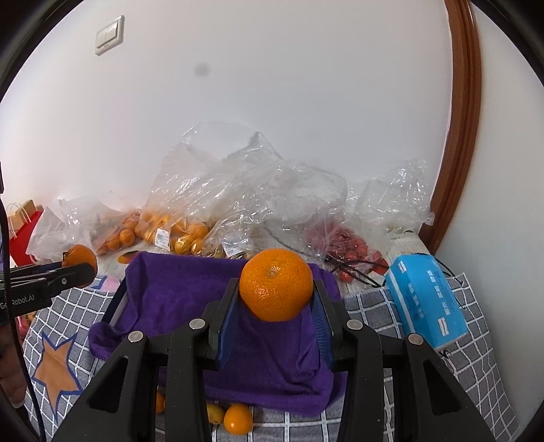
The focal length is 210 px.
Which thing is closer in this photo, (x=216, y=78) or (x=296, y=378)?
(x=296, y=378)

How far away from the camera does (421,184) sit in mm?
317

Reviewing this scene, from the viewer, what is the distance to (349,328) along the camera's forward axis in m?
0.07

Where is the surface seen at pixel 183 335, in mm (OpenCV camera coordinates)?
(-35, 39, 66)

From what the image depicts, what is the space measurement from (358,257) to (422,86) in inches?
15.29

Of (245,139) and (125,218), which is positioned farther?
(125,218)

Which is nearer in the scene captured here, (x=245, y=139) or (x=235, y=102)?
(x=235, y=102)

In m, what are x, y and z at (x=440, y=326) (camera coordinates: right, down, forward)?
(0.209, 0.120, 0.184)

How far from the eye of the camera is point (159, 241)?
0.38 meters

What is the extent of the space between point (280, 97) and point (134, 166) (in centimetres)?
36.1

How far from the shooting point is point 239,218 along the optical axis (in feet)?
1.10

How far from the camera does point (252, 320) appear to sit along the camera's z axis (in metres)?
0.27

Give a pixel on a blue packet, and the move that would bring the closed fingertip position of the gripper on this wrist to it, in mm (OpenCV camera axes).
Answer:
(428,299), offset (204, 55, 86)

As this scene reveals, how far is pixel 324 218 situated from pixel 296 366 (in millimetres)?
197

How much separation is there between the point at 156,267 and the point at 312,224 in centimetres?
27.8

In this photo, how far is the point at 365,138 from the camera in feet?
1.19

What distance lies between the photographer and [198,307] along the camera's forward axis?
0.29 m

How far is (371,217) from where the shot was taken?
1.209ft
